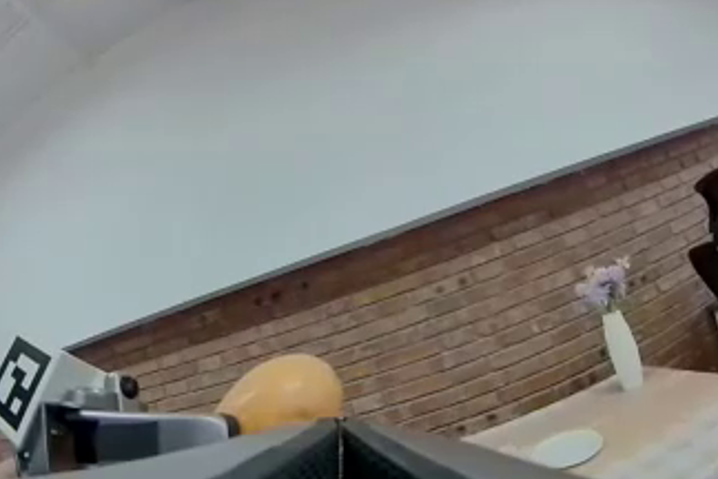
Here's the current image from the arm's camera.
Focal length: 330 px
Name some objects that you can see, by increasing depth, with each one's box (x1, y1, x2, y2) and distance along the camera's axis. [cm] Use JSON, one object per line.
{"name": "orange balloon", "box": [217, 353, 343, 435], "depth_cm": 18.2}
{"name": "white plate", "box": [527, 428, 603, 470], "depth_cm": 55.7}
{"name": "white vase", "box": [603, 310, 643, 390], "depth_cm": 70.0}
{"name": "purple flower", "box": [576, 257, 629, 310], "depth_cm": 72.0}

